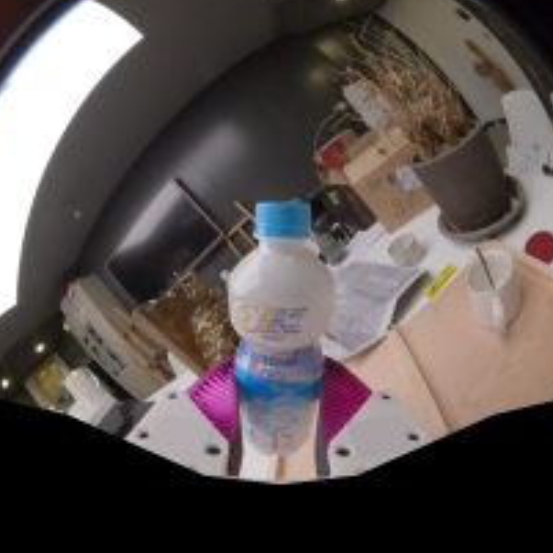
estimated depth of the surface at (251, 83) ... 199.6 centimeters.
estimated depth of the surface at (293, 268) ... 10.1 centimeters.
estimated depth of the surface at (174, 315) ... 69.8 centimeters.
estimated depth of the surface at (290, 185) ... 231.3 centimeters.
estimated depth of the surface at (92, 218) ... 234.0 centimeters.
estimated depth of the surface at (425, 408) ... 23.0 centimeters.
